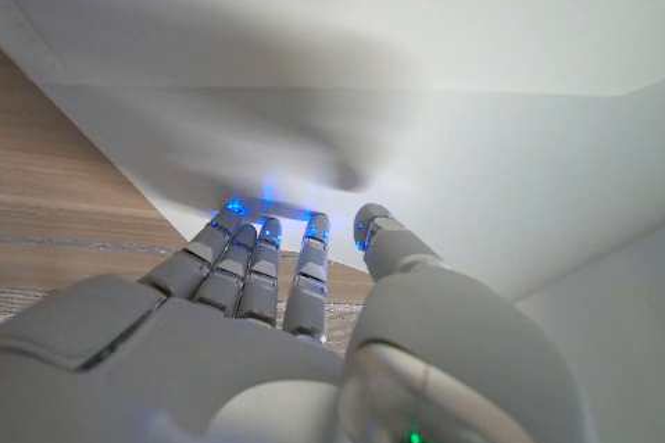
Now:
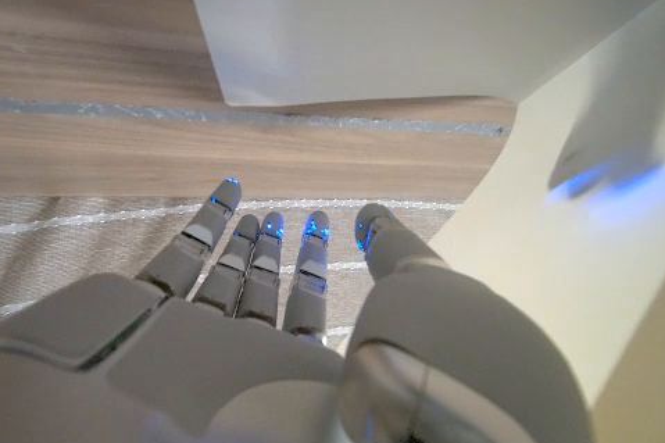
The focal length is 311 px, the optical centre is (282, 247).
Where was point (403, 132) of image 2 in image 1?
hidden
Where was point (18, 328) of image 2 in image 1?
on the gripper
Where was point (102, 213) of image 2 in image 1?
hidden
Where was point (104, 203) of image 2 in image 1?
hidden
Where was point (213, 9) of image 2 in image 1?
hidden
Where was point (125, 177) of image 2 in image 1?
hidden
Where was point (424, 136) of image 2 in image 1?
hidden
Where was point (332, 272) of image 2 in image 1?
hidden
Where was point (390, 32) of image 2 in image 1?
hidden
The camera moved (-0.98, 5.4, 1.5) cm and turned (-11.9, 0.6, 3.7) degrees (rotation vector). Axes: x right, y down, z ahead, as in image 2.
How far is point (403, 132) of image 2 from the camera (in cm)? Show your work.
Match in image 1: hidden, so can't triangulate
Depth by eye: about 31.0 cm
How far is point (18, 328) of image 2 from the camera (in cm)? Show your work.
Match in image 1: it moves with the camera, so can't triangulate
Depth by eye: about 5.8 cm
